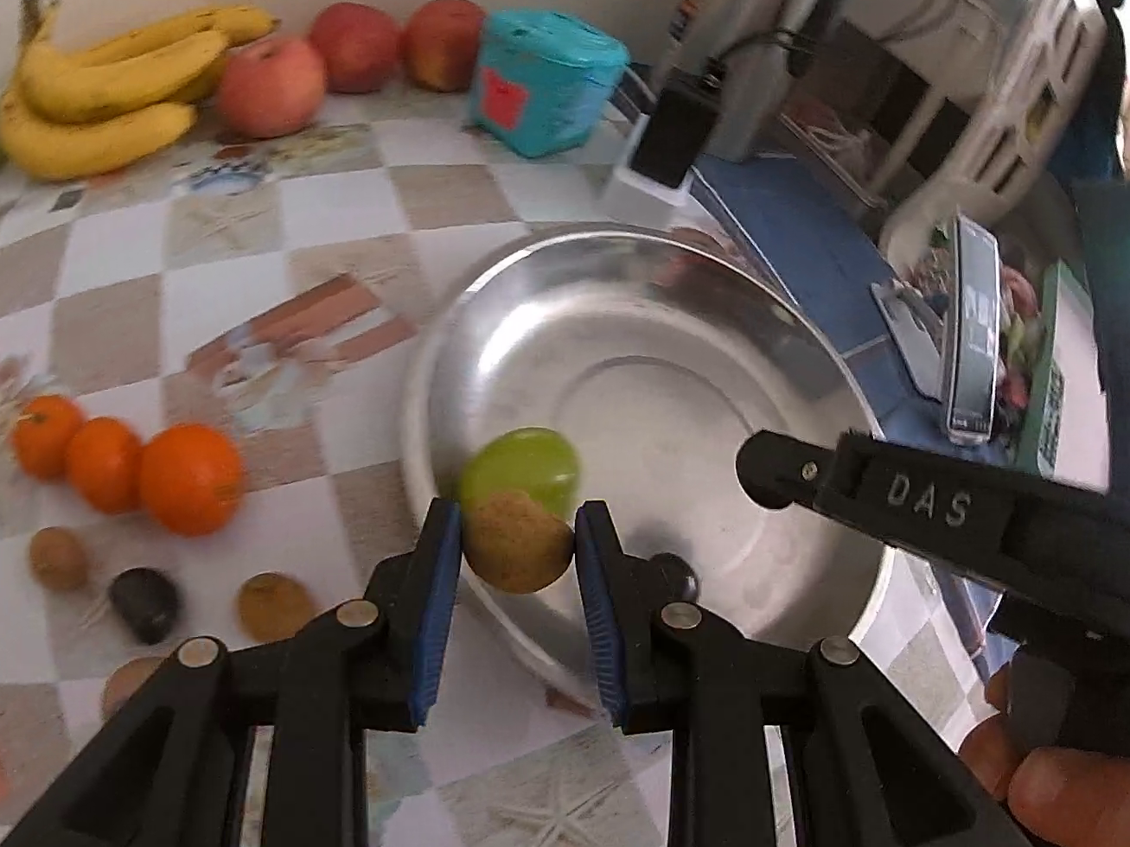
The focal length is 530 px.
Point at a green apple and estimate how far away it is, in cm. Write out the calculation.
Location: (533, 461)
Edge pixels: (465, 467), (578, 476)
Apparent span = sqrt((578 - 465)^2 + (476 - 467)^2) = 113 px
True span: about 4.0 cm
Distance from the camera = focal length * true span / apparent span = 530 * 4.0 / 113 = 18.8 cm
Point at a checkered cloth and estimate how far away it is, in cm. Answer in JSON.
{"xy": [96, 286], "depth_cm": 20.8}
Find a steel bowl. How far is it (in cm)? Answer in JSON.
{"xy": [624, 340], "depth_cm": 26.4}
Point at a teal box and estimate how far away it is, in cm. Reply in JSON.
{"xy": [547, 72], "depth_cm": 28.3}
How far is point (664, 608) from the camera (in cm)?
8.0
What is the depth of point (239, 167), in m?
0.275
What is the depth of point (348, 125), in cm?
32.1
